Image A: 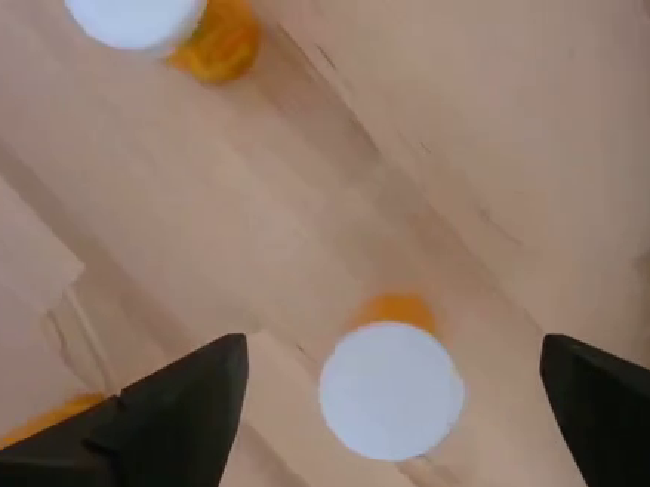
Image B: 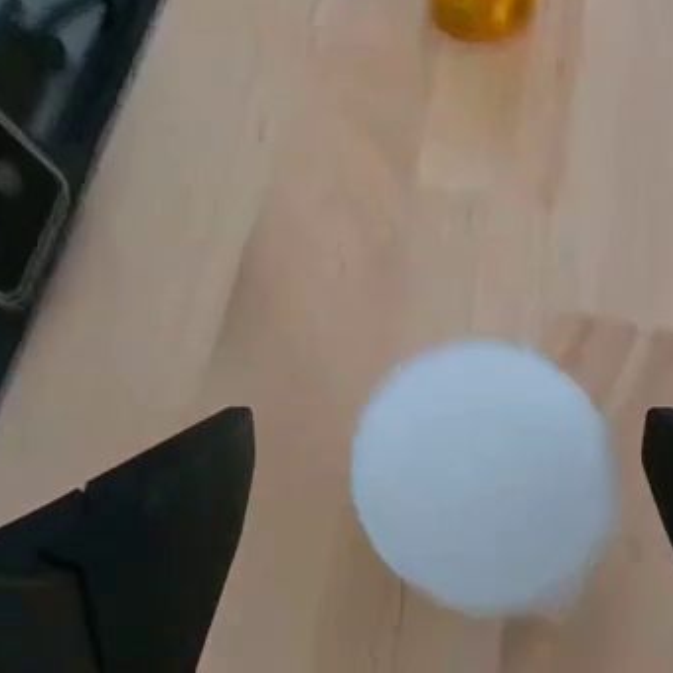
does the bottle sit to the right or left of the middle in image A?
left
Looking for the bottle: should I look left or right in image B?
right
